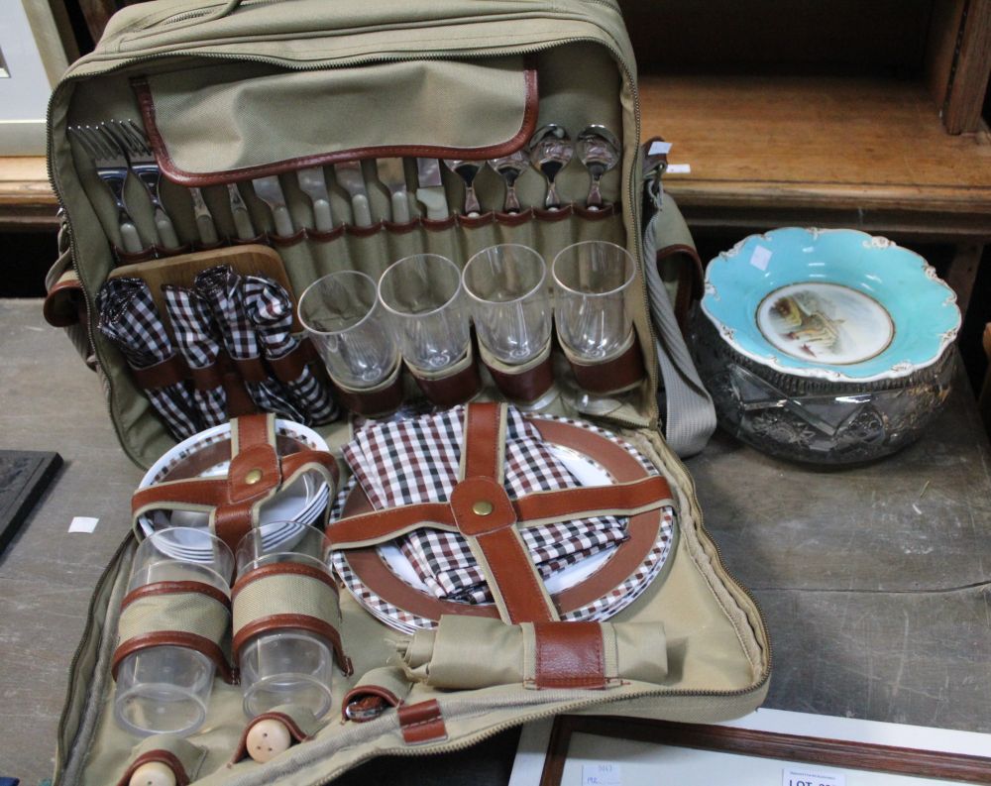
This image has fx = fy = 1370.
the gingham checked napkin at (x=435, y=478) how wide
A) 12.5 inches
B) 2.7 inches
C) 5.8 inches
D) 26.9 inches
C)
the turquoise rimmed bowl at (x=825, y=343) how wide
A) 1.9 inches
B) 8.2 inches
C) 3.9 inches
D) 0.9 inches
B)
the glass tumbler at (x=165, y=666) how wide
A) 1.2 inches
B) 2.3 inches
B)
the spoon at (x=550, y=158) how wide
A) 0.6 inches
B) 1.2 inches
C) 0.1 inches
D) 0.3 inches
B)
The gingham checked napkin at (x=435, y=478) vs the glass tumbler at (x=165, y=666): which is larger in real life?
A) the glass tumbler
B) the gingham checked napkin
B)
